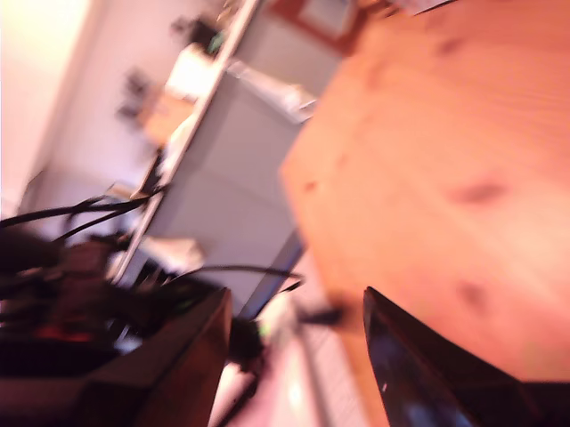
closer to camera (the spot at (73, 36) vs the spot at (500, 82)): The spot at (500, 82)
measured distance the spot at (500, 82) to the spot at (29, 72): 2.4 meters
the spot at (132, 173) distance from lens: 2.6 meters
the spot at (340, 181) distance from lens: 0.6 meters
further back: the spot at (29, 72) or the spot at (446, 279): The spot at (29, 72)
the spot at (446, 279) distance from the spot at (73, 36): 2.3 meters
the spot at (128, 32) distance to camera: 2.3 meters
